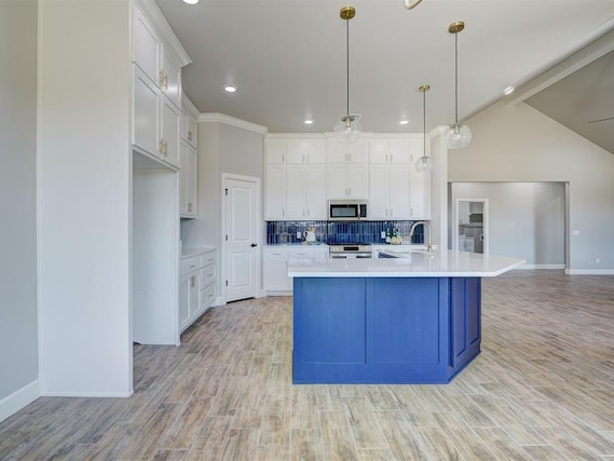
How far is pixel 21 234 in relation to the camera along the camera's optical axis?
6.74 ft

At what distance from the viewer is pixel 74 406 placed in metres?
2.12

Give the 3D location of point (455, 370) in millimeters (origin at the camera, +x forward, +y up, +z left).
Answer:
(2662, -1144, -1209)

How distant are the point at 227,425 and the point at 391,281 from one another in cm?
150

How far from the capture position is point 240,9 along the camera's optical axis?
102 inches

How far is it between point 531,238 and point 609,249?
5.47ft

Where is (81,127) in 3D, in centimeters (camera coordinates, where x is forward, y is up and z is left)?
(223, 73, 161)

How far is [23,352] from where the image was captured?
207 centimetres

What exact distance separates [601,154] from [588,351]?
24.3ft

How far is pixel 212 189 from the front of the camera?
495 centimetres

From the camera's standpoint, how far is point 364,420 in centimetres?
204

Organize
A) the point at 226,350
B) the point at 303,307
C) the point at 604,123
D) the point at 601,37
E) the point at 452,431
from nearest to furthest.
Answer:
1. the point at 452,431
2. the point at 303,307
3. the point at 226,350
4. the point at 601,37
5. the point at 604,123

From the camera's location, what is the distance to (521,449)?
1786 mm

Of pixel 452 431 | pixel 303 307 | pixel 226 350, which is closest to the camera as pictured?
pixel 452 431

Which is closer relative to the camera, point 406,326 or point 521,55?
point 406,326

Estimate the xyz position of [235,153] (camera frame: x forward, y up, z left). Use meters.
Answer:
(5.24, 1.26, 1.18)

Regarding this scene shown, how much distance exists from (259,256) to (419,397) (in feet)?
12.0

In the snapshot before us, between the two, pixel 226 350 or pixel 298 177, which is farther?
pixel 298 177

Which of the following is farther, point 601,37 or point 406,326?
point 601,37

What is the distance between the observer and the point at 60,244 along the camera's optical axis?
223 centimetres

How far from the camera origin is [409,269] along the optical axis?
93.1 inches

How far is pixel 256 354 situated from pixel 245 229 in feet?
8.52

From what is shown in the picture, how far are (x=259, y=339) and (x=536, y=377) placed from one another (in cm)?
253
